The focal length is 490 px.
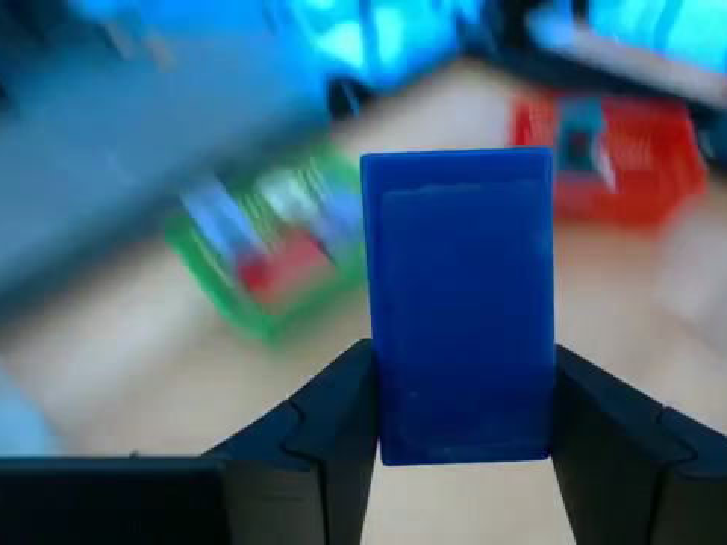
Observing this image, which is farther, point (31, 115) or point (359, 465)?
point (31, 115)

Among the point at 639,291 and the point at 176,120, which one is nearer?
the point at 639,291

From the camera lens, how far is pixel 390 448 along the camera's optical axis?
0.318 ft

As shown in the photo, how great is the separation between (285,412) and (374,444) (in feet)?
0.093

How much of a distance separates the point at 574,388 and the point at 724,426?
0.965 ft

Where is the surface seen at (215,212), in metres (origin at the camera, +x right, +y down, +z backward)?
(-0.098, -0.040, -0.339)

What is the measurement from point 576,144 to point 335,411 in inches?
16.36

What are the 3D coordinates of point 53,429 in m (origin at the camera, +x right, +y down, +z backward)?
(-0.210, 0.107, -0.352)

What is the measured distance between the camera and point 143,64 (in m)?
2.544

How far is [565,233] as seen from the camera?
1.341 ft

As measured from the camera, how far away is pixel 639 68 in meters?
0.546

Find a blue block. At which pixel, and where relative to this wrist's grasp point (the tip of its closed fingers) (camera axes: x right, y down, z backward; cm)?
(458,303), offset (-0.3, -1.4, 1.7)

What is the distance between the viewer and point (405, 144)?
1.688 feet

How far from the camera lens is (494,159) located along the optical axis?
0.087 meters

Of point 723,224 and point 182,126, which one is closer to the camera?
point 723,224

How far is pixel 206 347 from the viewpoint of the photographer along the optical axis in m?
0.382

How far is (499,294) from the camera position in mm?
90

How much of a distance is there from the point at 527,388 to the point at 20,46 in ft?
10.196
